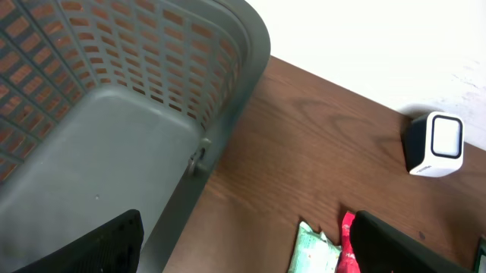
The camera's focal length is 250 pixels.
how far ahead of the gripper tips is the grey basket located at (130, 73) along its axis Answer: 35.5 cm
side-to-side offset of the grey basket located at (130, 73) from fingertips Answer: left 19.5 cm
